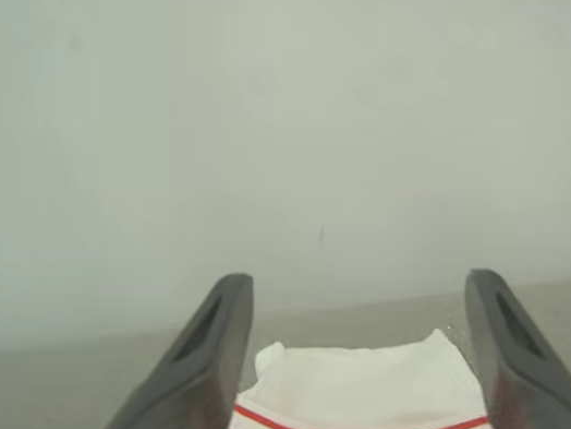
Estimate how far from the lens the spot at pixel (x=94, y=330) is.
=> ~27.7 inches
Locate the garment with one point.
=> (x=357, y=384)
